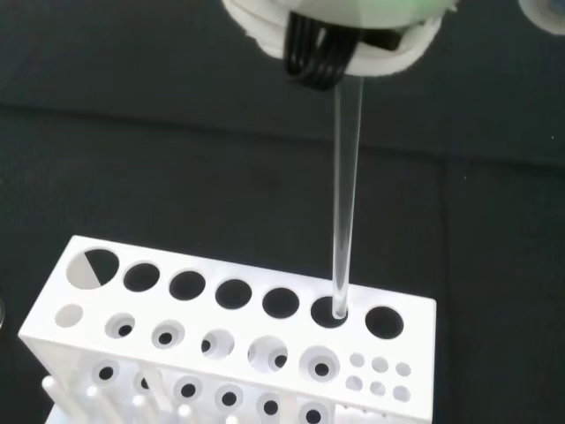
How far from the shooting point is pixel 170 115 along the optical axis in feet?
1.784

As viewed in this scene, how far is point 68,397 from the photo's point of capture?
1.058 feet

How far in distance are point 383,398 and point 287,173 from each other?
257mm

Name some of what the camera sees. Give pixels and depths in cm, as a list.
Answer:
- white test tube rack (114, 299): 31.8 cm

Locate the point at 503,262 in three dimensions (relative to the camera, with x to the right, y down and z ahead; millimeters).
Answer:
(176, 40, 437)

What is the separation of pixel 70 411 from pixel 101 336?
6.5 centimetres

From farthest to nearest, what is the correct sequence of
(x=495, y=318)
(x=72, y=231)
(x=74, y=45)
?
(x=74, y=45) → (x=72, y=231) → (x=495, y=318)

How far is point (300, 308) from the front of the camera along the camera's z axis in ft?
1.027

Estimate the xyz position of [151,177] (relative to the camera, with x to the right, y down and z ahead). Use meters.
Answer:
(-0.122, -0.032, 0.492)

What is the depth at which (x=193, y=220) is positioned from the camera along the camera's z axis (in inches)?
18.20

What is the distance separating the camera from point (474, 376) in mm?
379

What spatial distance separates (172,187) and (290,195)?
107 mm

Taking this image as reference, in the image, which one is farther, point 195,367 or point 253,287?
point 253,287

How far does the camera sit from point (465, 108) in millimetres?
553

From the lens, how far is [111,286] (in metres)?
0.323

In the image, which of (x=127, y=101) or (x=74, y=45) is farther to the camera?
(x=74, y=45)

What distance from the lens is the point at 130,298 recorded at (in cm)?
31.8

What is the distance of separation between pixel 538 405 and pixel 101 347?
0.939 feet
